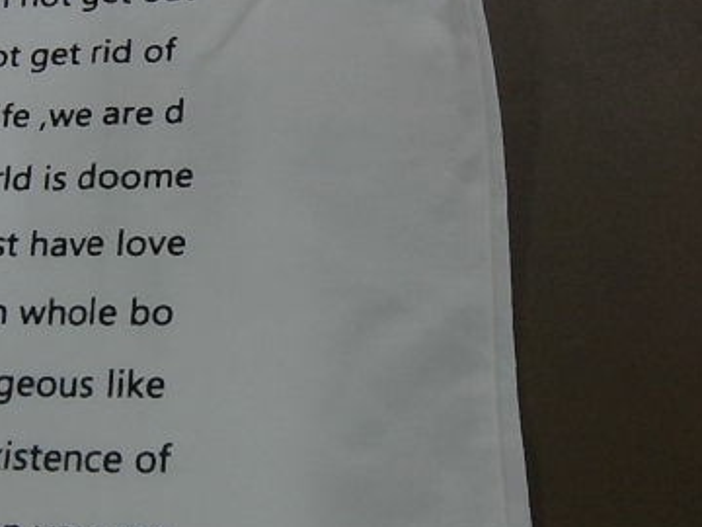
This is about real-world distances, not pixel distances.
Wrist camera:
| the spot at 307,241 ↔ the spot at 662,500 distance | 127 millimetres |
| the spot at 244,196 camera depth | 289 millimetres |
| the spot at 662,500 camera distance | 257 millimetres |
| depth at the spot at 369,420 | 269 millimetres |
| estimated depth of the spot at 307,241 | 283 millimetres |
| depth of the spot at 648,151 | 277 millimetres |
